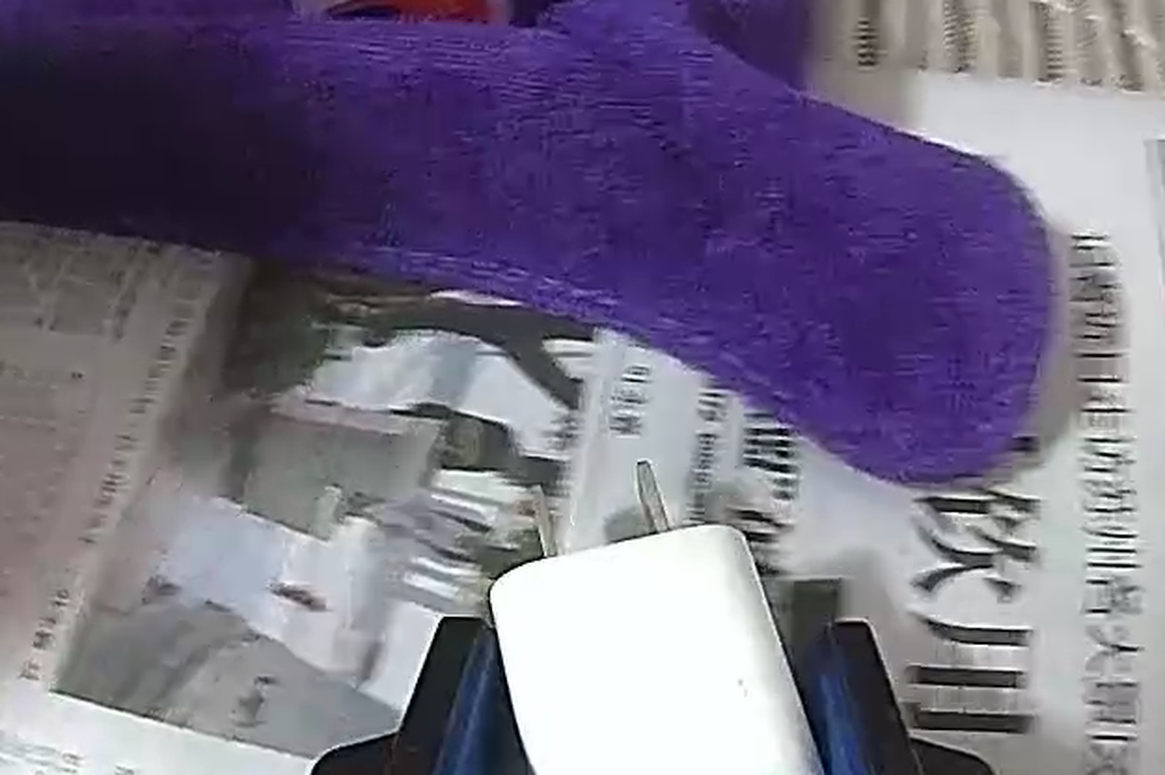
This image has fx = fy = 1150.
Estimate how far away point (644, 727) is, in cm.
10.4
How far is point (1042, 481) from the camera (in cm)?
13.9
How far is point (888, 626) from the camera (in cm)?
13.0
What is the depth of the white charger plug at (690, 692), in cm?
11.0
